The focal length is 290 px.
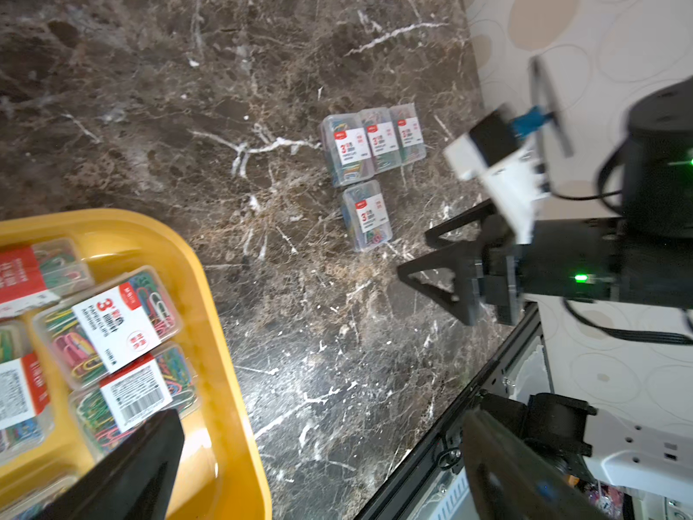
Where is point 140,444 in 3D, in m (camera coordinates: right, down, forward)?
(-0.054, 0.045, 0.072)

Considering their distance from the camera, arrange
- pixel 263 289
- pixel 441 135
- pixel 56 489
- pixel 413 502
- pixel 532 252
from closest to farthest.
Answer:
pixel 56 489 < pixel 532 252 < pixel 263 289 < pixel 413 502 < pixel 441 135

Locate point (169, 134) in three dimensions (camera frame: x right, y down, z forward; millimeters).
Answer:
(-146, -97, 226)

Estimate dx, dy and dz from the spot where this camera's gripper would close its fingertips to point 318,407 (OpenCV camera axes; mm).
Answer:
(-22, 97, 213)

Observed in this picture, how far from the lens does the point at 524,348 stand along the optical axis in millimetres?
631

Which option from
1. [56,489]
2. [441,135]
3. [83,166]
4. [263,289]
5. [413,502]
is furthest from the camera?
[441,135]

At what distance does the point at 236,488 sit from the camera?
21.0cm

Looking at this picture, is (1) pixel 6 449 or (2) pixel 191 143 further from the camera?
(2) pixel 191 143

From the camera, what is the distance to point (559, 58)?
54.8 cm

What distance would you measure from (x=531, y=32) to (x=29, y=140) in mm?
736

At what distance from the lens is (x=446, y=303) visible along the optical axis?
0.878 feet

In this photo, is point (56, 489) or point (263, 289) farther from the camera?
point (263, 289)

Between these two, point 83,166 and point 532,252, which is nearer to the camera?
point 83,166

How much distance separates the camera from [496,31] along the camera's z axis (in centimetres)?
59.3

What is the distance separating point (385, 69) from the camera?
1.336 feet

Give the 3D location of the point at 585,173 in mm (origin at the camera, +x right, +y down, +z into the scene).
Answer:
(430, -148, 571)

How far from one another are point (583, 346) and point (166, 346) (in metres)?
0.792

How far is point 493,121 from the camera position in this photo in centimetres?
21.7

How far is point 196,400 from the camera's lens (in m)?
0.204

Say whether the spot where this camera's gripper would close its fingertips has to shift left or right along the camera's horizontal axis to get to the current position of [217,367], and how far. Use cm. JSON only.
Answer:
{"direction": "left", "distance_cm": 7.9}

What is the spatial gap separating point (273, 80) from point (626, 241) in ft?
1.028

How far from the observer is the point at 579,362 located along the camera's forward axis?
0.679 m

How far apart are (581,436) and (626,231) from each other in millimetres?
300

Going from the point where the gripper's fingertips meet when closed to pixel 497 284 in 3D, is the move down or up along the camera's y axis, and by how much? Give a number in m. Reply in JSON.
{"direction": "up", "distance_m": 0.033}

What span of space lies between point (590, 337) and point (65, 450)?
32.91 inches

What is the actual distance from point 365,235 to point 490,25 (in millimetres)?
544

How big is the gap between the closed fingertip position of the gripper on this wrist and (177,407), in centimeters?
15.4
